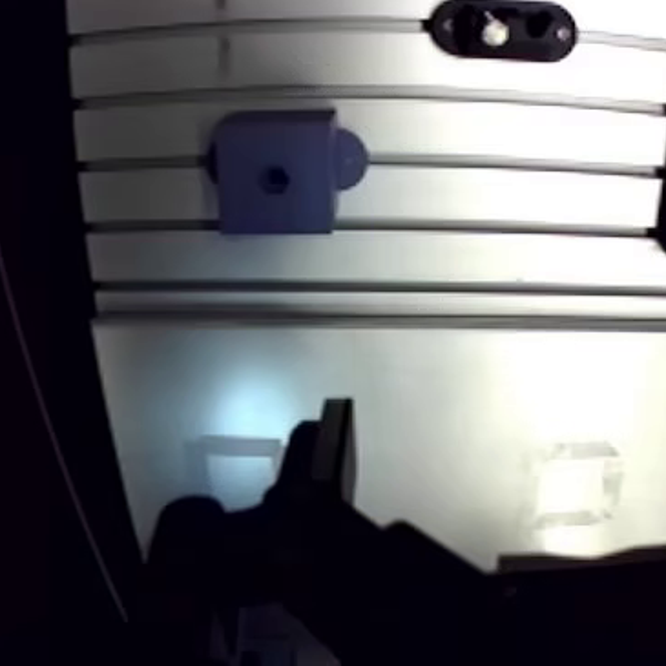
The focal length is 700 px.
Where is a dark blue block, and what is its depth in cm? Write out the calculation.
Location: (285, 159)
Edge pixels: (288, 112), (288, 232)
Size in the image = 232 − 112 = 120 px
Physical size ≈ 7.9 cm
Distance from the camera = focal length × physical size ÷ size in the image = 700 × 7.9 ÷ 120 = 46.1 cm
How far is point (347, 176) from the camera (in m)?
0.493
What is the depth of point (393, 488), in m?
0.616
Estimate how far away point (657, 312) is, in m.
0.561
